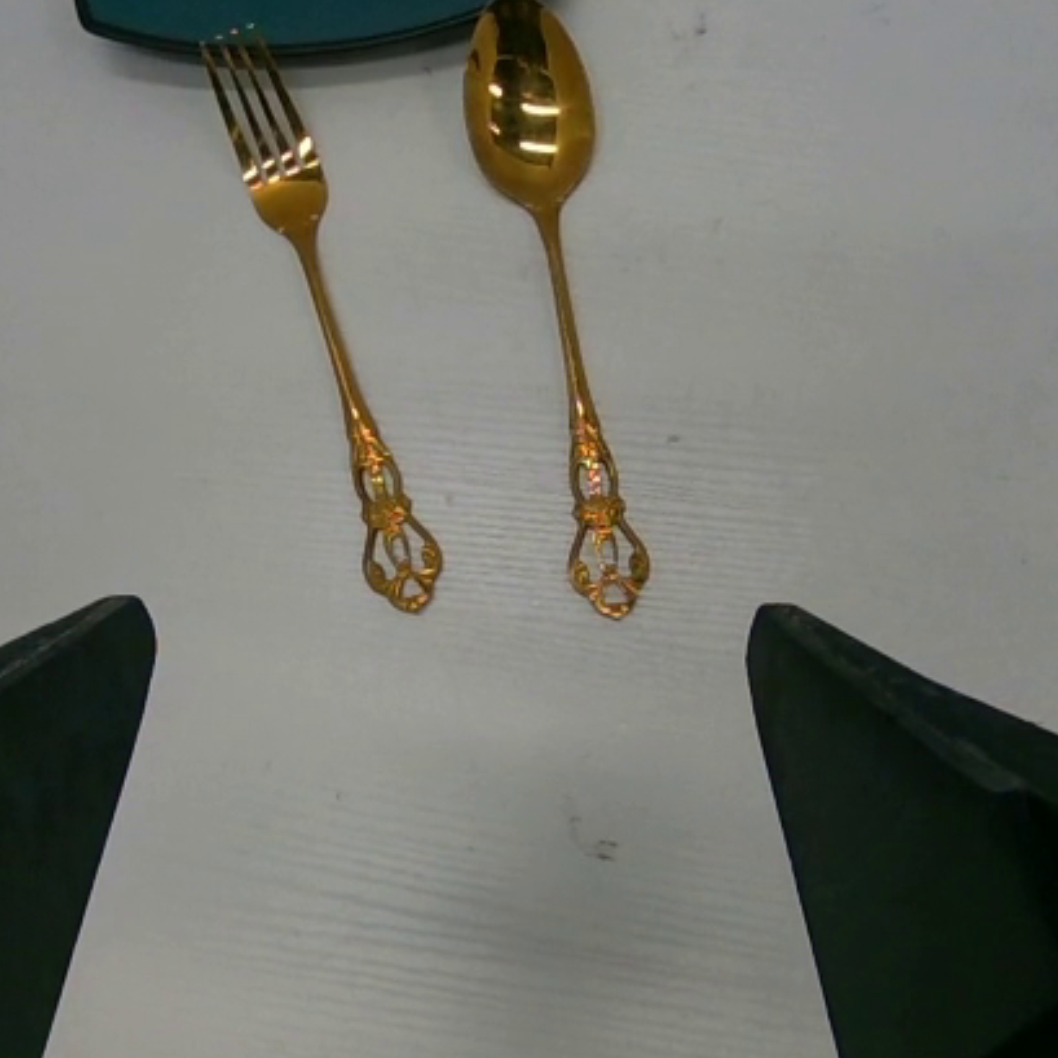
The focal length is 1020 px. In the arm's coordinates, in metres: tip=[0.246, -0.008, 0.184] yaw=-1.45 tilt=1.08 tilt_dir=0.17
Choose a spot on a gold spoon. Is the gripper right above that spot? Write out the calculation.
Gold spoon: at (554, 259)
Spot straight below the gripper: (518, 666)
Error right in the picture ≈ 0.012 m
Error up in the picture ≈ 0.133 m
Picture right, in the arm's axes = (cos(yaw), sin(yaw)) = (cos(-1.45), sin(-1.45)) = (0.121, -0.993)
Picture up, in the arm's axes = (-sin(yaw), cos(yaw)) = (0.993, 0.121)
Move = error right × picture right + error up × picture up = 0.012 × (0.121, -0.993) + 0.133 × (0.993, 0.121) = (0.134, 0.004) m
Goal = tip + move = (0.246, -0.008) + (0.134, 0.004) = (0.380, -0.004) m
Distance to move = √(0.134² + 0.004²) = 0.134 m
Lined up (within 0.02 m)? 0.134 ≥ 0.02, so no
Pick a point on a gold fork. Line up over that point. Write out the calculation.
Gold fork: at (316, 314)
Spot straight below the gripper: (518, 666)
Error right in the picture ≈ -0.068 m
Error up in the picture ≈ 0.117 m
Picture right, in the arm's axes = (cos(yaw), sin(yaw)) = (cos(-1.45), sin(-1.45)) = (0.121, -0.993)
Picture up, in the arm's axes = (-sin(yaw), cos(yaw)) = (0.993, 0.121)
Move = error right × picture right + error up × picture up = -0.068 × (0.121, -0.993) + 0.117 × (0.993, 0.121) = (0.108, 0.082) m
Goal = tip + move = (0.246, -0.008) + (0.108, 0.082) = (0.354, 0.074) m
Distance to move = √(0.108² + 0.082²) = 0.136 m
Lined up before moving (within 0.02 m)? 0.136 ≥ 0.02, so no
